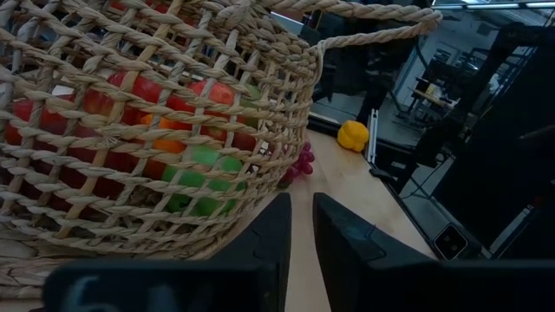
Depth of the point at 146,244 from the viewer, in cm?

~22.3 cm.

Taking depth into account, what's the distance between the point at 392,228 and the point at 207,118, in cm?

~35.8 cm.

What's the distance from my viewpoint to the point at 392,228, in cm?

~43.8 cm.

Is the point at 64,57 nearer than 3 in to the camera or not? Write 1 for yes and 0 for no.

0

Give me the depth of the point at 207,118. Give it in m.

~0.198 m.

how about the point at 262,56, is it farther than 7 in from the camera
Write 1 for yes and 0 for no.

1

